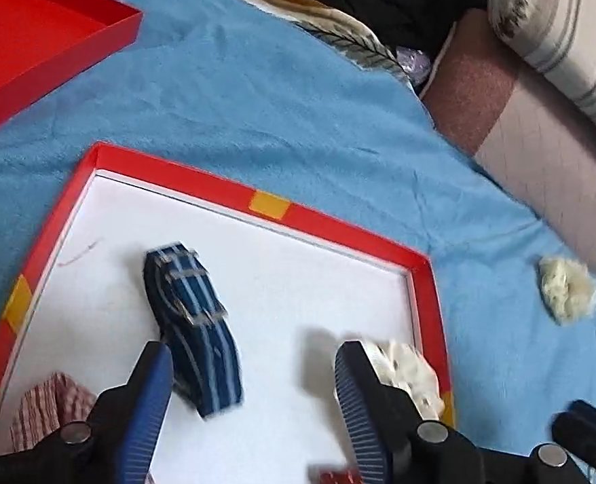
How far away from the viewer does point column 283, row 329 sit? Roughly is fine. 10 inches
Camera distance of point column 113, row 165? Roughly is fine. 10 inches
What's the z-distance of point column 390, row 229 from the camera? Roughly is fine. 14 inches
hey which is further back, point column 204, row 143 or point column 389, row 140 point column 389, row 140
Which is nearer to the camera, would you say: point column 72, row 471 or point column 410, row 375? point column 72, row 471
